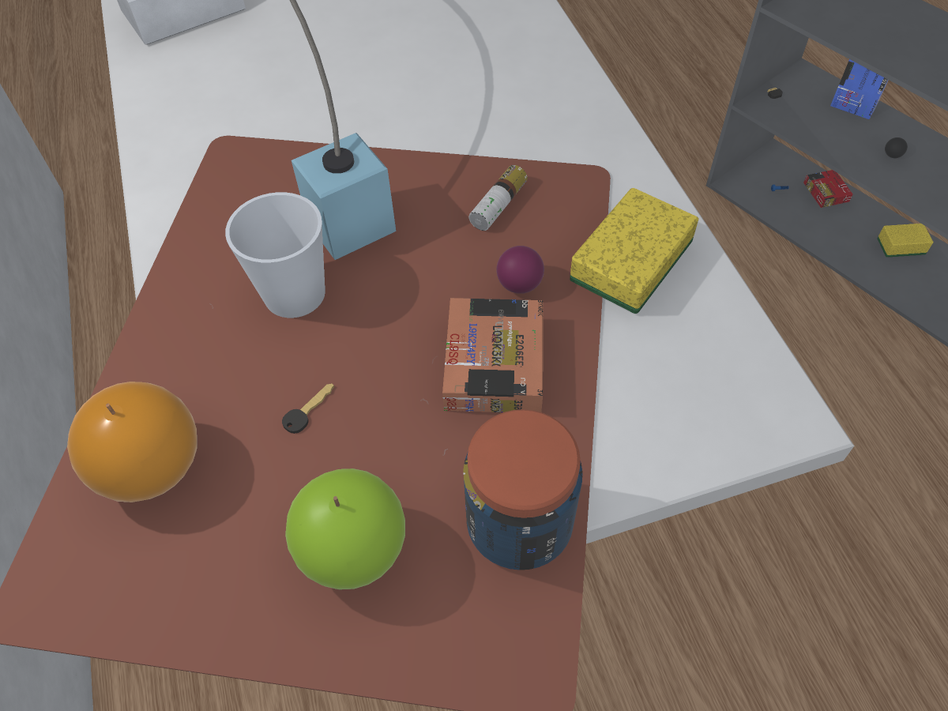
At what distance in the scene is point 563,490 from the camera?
1.618 ft

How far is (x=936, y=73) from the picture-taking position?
4.708 ft

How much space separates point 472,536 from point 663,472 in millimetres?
152

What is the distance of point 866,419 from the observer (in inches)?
61.93

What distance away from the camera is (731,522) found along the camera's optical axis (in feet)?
4.79

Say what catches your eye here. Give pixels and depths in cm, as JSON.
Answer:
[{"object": "key", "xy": [302, 414], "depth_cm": 63.7}, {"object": "sponge", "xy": [633, 250], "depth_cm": 69.1}]

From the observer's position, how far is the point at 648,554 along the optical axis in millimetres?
1429

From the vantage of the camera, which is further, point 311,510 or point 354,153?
point 354,153

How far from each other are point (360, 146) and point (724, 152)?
1.37m

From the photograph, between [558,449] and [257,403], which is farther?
[257,403]

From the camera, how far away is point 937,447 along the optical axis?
153.6 cm

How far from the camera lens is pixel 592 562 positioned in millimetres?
1424

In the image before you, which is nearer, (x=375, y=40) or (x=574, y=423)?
(x=574, y=423)

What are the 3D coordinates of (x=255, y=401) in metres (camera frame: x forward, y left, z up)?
(0.648, 0.170, -0.036)

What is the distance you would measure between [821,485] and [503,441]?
3.838ft

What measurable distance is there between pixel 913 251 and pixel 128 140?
1596 mm

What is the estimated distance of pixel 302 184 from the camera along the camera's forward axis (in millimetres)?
697

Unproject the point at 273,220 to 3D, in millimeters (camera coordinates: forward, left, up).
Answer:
(678, 163, 110)
